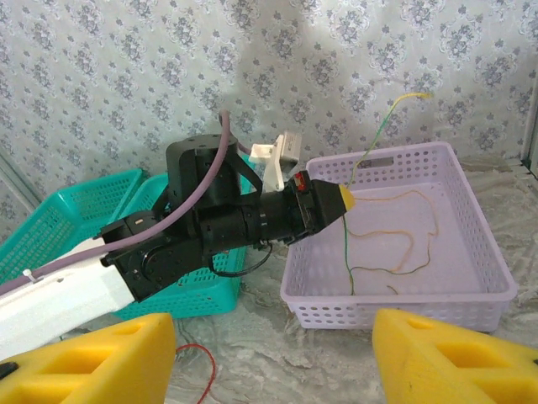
Operator: Does the lilac basket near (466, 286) lie closer than 100 cm to the tips of the claw?
Robot: Yes.
